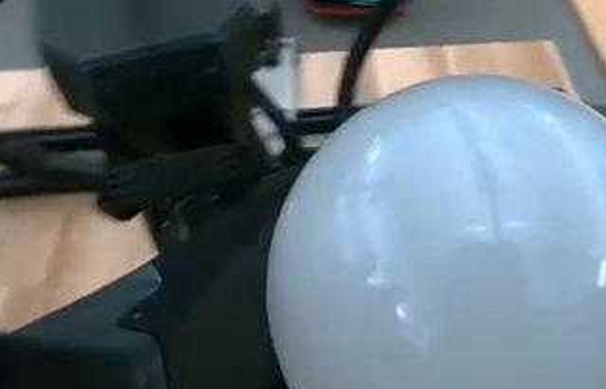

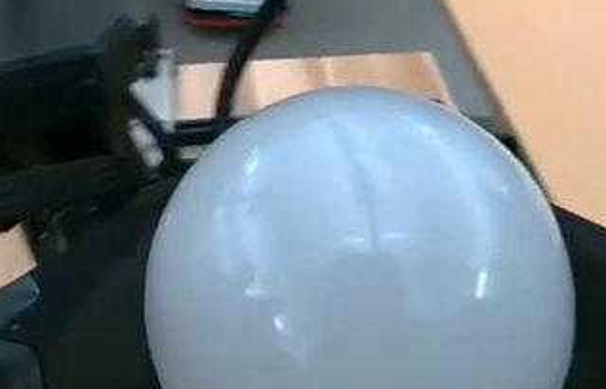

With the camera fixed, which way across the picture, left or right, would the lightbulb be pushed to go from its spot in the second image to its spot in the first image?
Right.
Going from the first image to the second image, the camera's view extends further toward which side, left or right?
Right.
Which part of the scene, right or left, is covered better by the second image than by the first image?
Right.
